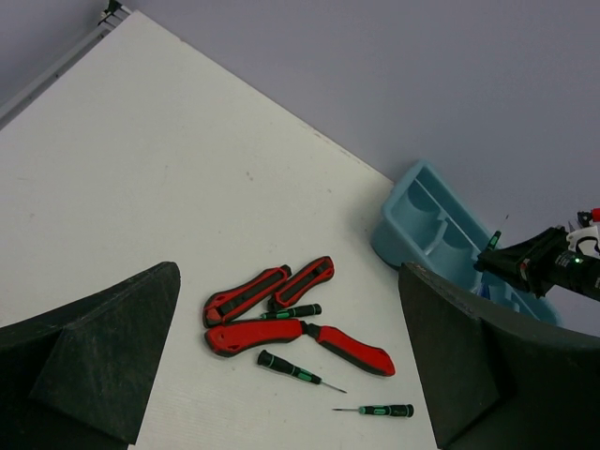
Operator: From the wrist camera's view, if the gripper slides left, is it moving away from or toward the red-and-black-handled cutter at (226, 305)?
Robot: Toward
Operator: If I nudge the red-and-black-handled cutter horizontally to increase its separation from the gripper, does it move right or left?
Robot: Left
